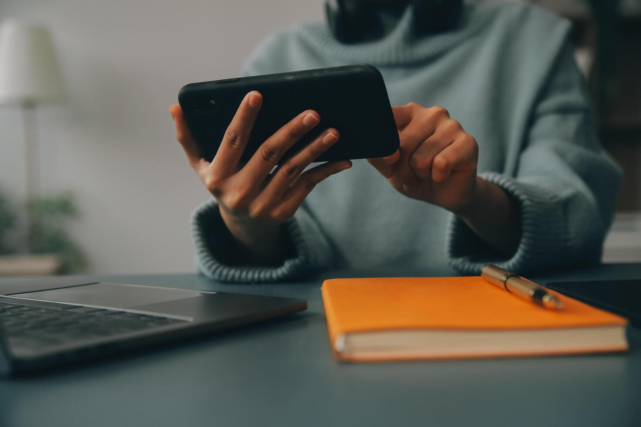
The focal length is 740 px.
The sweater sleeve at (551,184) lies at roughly 81.6 cm from the camera.
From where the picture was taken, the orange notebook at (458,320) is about 45.1 cm away.
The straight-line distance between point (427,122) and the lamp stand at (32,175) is 155.5 cm.
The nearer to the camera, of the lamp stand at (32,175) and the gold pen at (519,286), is the gold pen.
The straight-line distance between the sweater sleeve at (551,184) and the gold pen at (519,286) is 34.4 cm.
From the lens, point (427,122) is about 68.5 cm away.
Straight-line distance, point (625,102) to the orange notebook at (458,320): 154.5 cm.
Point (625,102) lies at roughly 180.5 cm from the camera.
